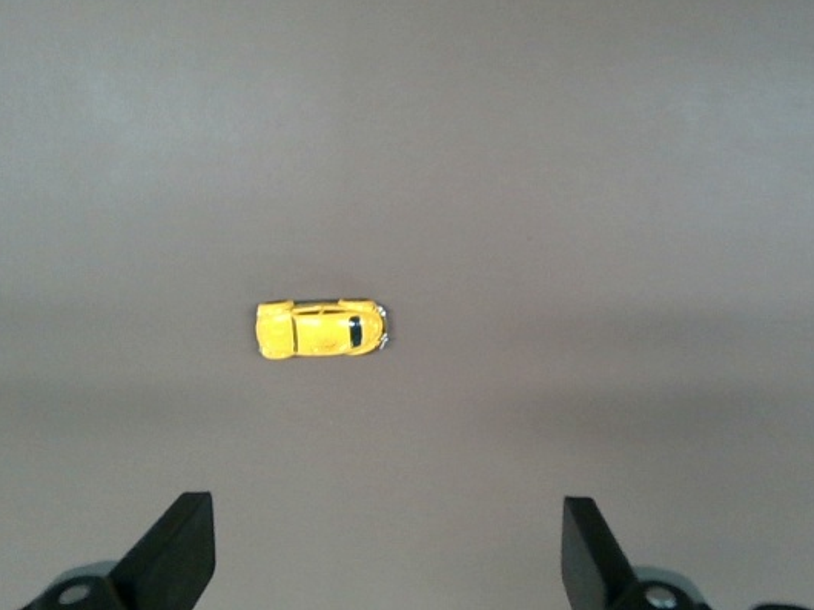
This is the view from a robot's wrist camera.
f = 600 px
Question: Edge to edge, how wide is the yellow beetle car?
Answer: The yellow beetle car: about 0.044m.

